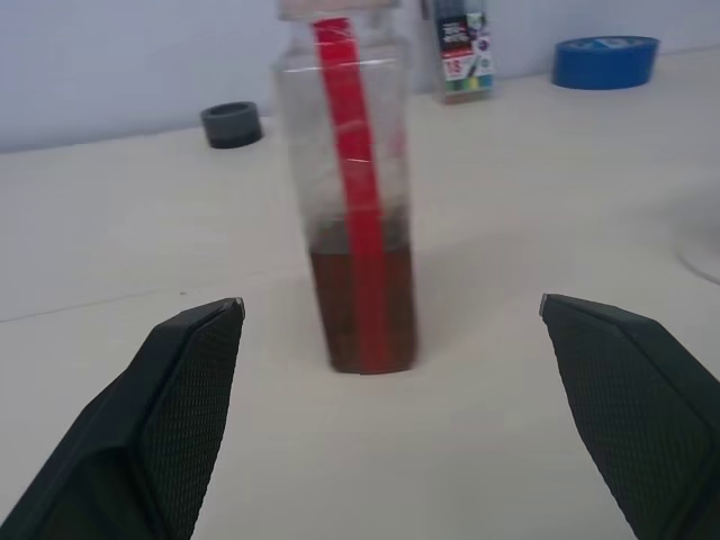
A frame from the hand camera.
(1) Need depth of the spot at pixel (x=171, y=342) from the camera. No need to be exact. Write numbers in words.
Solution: Seven centimetres.
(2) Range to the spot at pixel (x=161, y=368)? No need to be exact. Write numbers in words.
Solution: Seven centimetres.
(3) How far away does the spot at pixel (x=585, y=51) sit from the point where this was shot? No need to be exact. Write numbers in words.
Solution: Fifty-four centimetres.
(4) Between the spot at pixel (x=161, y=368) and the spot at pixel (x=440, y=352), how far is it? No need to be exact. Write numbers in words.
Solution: Sixteen centimetres.
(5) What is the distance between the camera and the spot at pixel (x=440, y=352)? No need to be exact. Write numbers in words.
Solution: Twenty-one centimetres.
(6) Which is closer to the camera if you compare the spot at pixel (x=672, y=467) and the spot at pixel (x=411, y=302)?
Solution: The spot at pixel (x=672, y=467).
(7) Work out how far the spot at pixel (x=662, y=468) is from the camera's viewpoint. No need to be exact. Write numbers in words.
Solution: Six centimetres.
